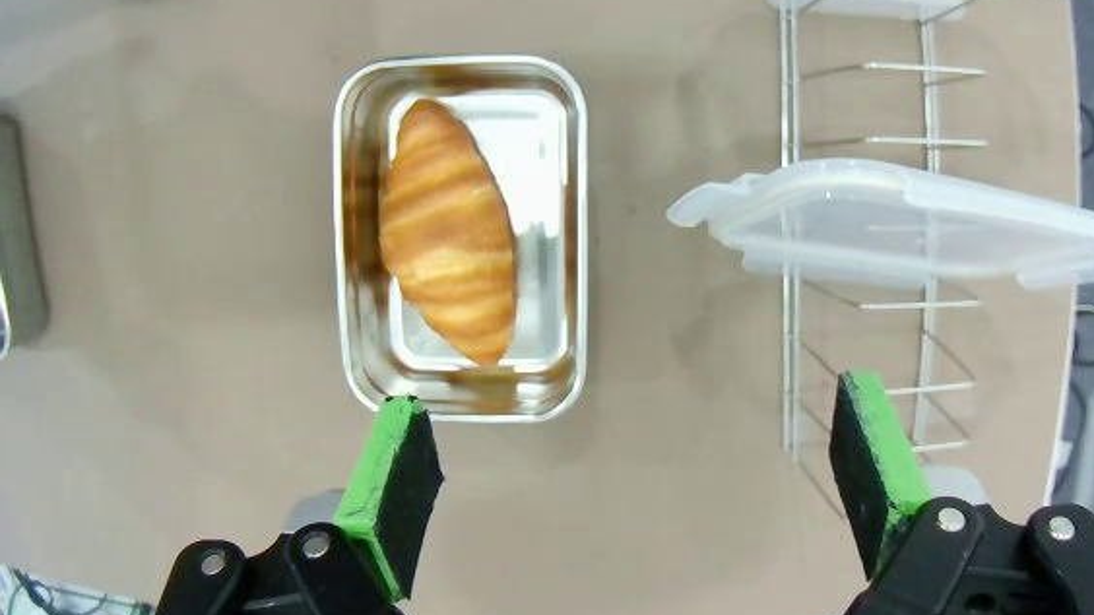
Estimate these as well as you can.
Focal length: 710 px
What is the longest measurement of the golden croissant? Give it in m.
Approximately 0.125 m
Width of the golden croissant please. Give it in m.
Approximately 0.070 m
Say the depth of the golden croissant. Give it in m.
Approximately 0.348 m
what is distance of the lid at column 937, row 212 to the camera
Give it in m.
Approximately 0.242 m
